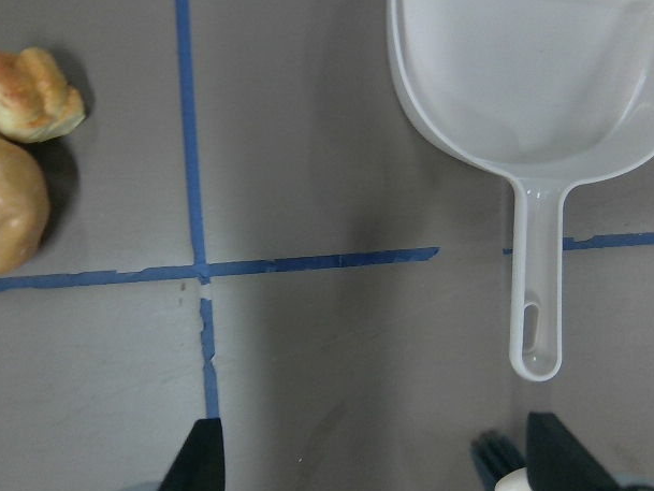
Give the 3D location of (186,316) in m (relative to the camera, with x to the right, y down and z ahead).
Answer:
(-0.108, 0.055, 0.385)

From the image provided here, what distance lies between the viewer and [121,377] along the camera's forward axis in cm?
38.6

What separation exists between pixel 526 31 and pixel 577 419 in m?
0.32

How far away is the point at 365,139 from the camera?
38.2 centimetres

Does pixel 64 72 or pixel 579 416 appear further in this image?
pixel 579 416

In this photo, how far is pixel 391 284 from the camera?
39.4cm

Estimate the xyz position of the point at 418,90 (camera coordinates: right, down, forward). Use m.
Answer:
(0.069, -0.118, 0.379)

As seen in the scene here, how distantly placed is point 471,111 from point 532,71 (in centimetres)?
5.6

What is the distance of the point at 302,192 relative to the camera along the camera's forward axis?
38.2 centimetres

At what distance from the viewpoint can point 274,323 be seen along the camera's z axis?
0.39 metres

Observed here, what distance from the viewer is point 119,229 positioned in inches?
14.78

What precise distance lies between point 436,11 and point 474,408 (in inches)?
12.41

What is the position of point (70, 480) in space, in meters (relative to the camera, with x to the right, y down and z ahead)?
(-0.202, 0.185, 0.390)

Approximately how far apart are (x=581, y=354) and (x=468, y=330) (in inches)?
3.92

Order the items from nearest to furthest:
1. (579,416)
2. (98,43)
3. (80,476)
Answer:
(98,43) < (80,476) < (579,416)

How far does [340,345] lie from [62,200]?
23.7 cm

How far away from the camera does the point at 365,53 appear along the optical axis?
0.38m

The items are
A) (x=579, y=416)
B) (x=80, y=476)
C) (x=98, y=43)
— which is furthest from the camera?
(x=579, y=416)

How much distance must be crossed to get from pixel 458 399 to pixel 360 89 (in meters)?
0.26

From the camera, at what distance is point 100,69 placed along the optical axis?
0.36m

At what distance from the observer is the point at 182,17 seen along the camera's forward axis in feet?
1.20

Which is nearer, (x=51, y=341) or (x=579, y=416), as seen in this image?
(x=51, y=341)
